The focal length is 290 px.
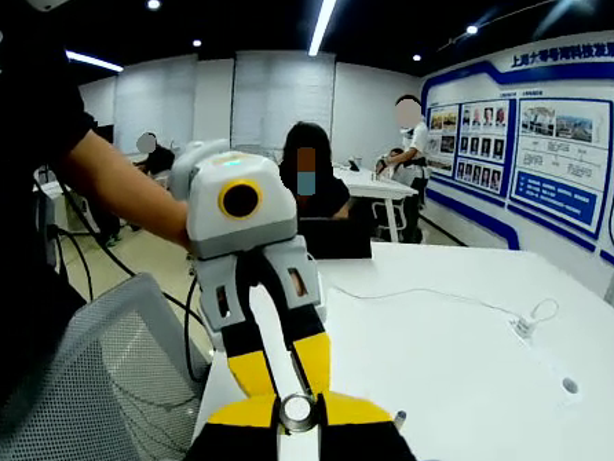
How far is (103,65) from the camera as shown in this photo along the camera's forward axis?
11.393 ft

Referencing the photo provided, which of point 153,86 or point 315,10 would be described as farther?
point 153,86

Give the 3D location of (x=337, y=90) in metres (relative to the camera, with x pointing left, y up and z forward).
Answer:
(-0.516, 2.345, 4.412)

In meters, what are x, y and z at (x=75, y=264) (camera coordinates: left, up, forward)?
(2.311, -0.279, 2.201)

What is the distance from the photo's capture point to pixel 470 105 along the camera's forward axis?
9.898 feet

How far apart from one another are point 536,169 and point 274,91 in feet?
12.768

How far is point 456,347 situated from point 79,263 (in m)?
3.115

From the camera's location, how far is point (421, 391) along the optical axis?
1.101ft

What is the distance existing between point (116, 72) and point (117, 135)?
128.9 cm

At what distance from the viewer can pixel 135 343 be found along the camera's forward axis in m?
0.280

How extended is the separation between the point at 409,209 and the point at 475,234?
1223mm

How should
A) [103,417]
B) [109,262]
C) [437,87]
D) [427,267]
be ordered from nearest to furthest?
1. [103,417]
2. [427,267]
3. [109,262]
4. [437,87]

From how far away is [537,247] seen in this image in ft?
6.707

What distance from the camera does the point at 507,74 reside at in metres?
2.219

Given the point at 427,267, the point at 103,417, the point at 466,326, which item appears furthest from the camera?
the point at 427,267

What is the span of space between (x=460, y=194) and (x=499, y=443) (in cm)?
373.3

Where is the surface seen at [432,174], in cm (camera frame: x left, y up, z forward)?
(-195.0, 90.9, 416.7)

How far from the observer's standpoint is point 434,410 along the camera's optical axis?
0.299 metres

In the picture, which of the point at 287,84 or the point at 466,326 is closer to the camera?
the point at 466,326

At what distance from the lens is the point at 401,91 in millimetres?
4437

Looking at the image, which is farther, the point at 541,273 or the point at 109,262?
the point at 109,262

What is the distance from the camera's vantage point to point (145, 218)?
0.301m

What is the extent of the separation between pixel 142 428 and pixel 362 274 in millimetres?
574
